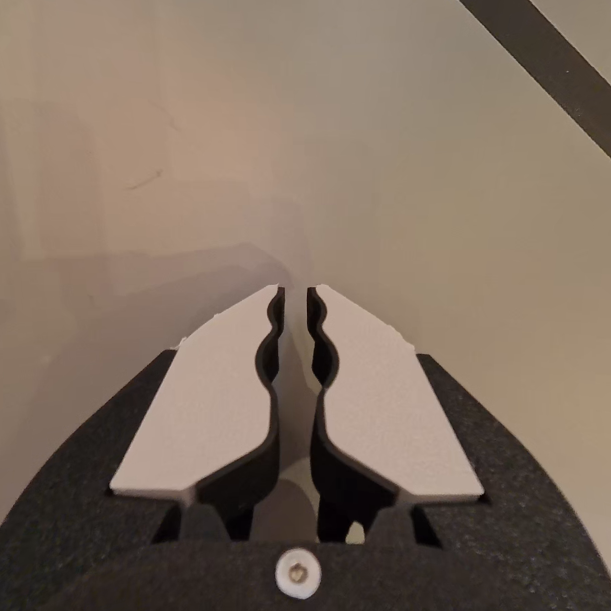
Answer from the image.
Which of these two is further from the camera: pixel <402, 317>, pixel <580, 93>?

Pixel <580, 93>, it's more distant.

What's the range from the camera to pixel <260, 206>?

Estimated at 16.3 centimeters.

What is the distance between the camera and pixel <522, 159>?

Maybe 21.0 centimeters.

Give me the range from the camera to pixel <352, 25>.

20.1 centimeters.

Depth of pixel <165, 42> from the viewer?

It's roughly 17.0 centimeters from the lens.

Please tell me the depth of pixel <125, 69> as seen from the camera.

The camera is 16.1 centimeters from pixel <125, 69>.

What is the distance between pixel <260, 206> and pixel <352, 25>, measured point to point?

roughly 11.9 centimeters

